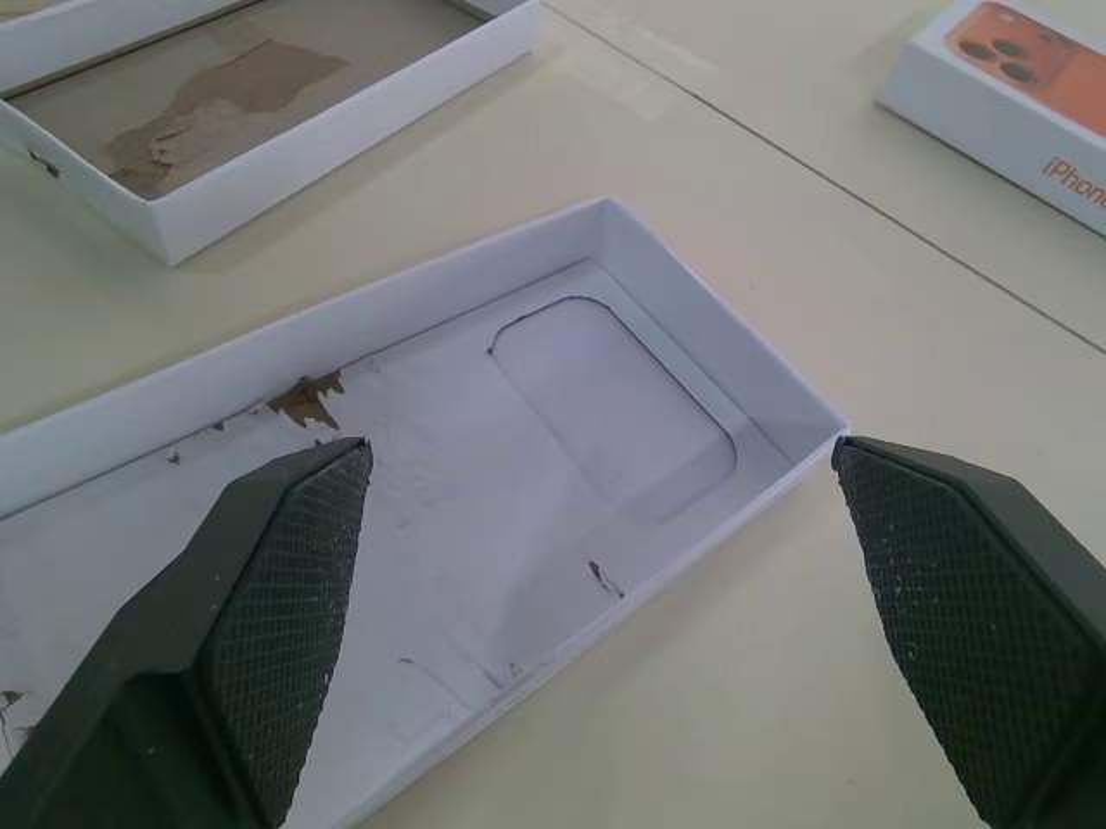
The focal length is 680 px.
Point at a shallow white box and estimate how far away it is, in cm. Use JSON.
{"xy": [578, 422], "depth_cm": 18.9}
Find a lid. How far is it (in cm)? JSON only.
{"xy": [989, 591], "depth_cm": 6.8}
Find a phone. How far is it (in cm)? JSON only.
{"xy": [1039, 61], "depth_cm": 29.2}
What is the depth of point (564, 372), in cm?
19.8
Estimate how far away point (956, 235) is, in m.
0.263
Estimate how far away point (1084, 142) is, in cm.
26.3
